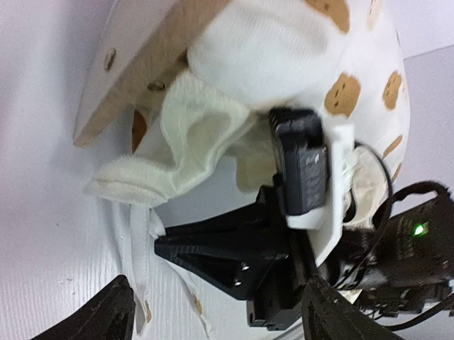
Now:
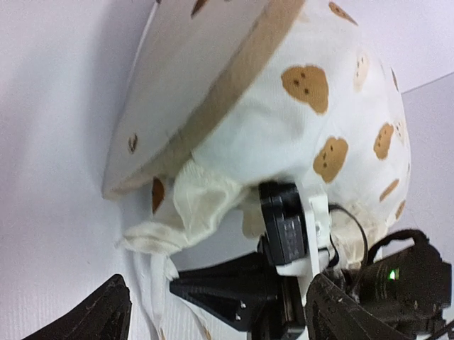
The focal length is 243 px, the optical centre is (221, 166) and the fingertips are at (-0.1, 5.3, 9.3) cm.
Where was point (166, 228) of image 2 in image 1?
[150, 169]
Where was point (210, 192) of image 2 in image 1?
[210, 114]
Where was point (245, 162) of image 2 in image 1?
[254, 76]
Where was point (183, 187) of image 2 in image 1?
[175, 107]
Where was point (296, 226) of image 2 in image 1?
[321, 160]
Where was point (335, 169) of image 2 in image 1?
[347, 110]
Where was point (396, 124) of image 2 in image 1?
[402, 77]
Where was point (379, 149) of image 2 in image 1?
[388, 98]
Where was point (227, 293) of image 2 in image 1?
[225, 253]
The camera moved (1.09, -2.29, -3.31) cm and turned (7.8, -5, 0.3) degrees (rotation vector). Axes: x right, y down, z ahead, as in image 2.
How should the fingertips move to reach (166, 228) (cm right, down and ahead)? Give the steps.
Match in image 1: (150, 169)
Lens distortion: too large to triangulate
Depth: about 15.9 cm
Right of the camera: about -3.7 cm
Down from the camera: about 4.2 cm
Offset = (right, down, depth) - fingertips = (-3.7, 4.2, 15.9) - (-0.1, 5.3, 9.3) = (-3.6, -1.1, 6.6) cm
Between the fingers? no
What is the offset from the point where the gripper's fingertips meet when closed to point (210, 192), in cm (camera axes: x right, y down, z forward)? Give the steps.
Match in image 1: (210, 114)
Lens distortion: small
With the camera's turn undone = (210, 114) rotated by (-7.8, 5, -0.3) degrees = (231, 148)
Shift in y = 148 - 192 = -44 px
Pixels from centre = 148 - 166 = -18 px
Depth = (focal length * move down - pixels from centre * move ahead) / shift = (243 * (-2.29) - (-18) * (-3.31)) / (-44) = (-556.47 - 59.58) / (-44) = -616.05 / (-44) = 14.0 cm
Right of the camera = (x - centre x) * depth / focal length = (210 - 221) * 14.0 / 243 = -0.6 cm
Down from the camera = (y - centre y) * depth / focal length = (192 - 166) * 14.0 / 243 = 1.5 cm
Offset = (right, down, depth) - fingertips = (-0.6, 1.5, 14.0) - (-0.1, 5.3, 9.3) = (-0.5, -3.8, 4.7) cm
Between the fingers? no
